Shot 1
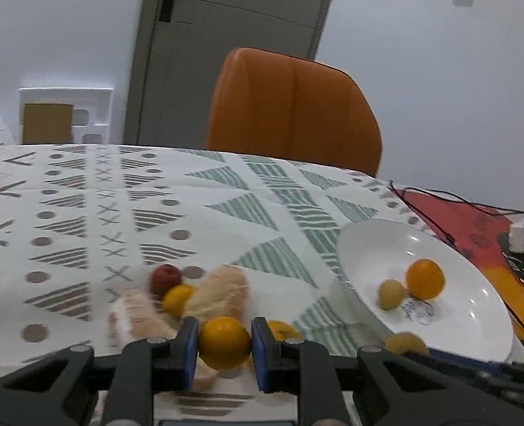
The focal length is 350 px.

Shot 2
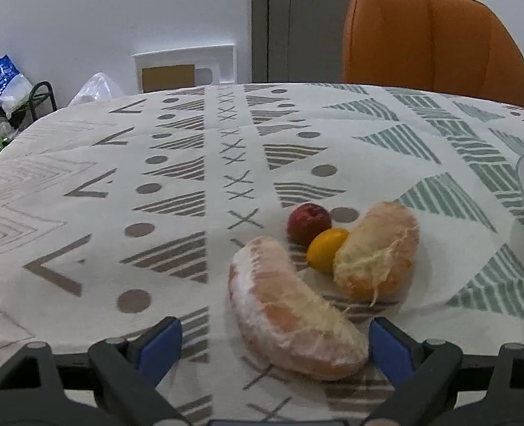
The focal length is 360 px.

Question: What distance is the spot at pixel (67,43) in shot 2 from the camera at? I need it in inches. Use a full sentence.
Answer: Relative to the camera, the spot at pixel (67,43) in shot 2 sits at a depth of 54.7 inches.

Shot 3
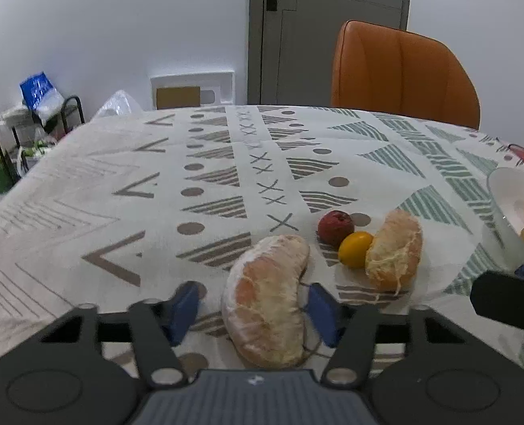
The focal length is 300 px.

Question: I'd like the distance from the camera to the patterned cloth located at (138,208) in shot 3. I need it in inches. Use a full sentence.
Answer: From the look of it, the patterned cloth located at (138,208) in shot 3 is 8.6 inches from the camera.

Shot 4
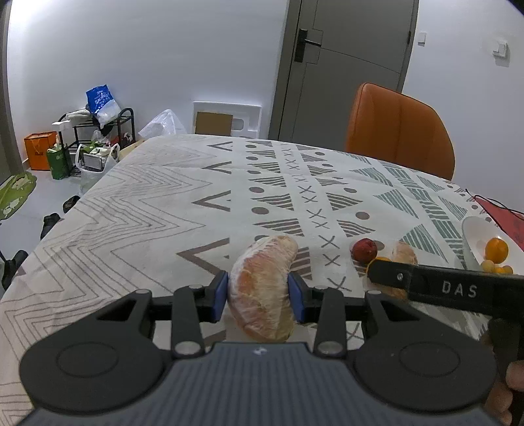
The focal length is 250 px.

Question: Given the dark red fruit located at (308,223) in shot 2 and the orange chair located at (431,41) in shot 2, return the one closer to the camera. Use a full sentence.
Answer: Of the dark red fruit located at (308,223) in shot 2 and the orange chair located at (431,41) in shot 2, the one in front from the camera's view is the dark red fruit.

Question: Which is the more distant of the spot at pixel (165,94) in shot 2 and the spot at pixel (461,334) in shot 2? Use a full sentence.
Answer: Of the pair the spot at pixel (165,94) in shot 2 and the spot at pixel (461,334) in shot 2, the one farther out is the spot at pixel (165,94) in shot 2.

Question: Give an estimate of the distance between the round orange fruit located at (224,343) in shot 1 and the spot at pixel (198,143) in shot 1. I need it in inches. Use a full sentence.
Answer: Going straight from the round orange fruit located at (224,343) in shot 1 to the spot at pixel (198,143) in shot 1 covers 67.6 inches.

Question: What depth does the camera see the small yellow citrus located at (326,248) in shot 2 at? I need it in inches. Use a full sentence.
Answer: Along the camera's viewing axis, the small yellow citrus located at (326,248) in shot 2 is 7.0 inches out.

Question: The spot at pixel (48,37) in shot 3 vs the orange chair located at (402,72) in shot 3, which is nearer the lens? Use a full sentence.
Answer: Comparing how far the spot at pixel (48,37) in shot 3 and the orange chair located at (402,72) in shot 3 are from the camera, the nearer is the orange chair located at (402,72) in shot 3.

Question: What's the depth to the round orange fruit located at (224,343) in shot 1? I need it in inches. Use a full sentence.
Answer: The round orange fruit located at (224,343) in shot 1 sits 4.9 inches from the camera.

